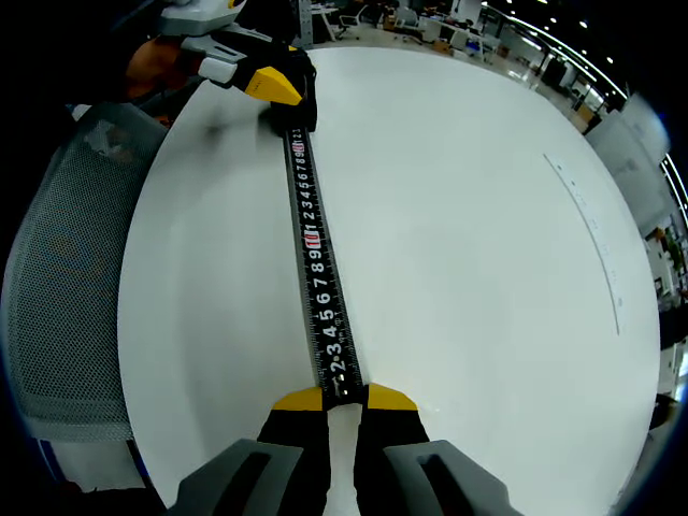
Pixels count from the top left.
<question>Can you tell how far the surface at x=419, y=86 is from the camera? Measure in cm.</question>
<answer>25.6 cm</answer>
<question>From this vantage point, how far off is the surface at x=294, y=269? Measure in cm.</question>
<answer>15.0 cm</answer>
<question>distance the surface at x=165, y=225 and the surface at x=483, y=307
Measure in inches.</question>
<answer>11.0 in</answer>
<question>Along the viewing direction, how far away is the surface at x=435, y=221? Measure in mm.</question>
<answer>167 mm</answer>
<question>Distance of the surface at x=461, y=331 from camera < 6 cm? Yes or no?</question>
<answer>no</answer>
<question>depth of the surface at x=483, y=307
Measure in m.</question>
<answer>0.145 m</answer>
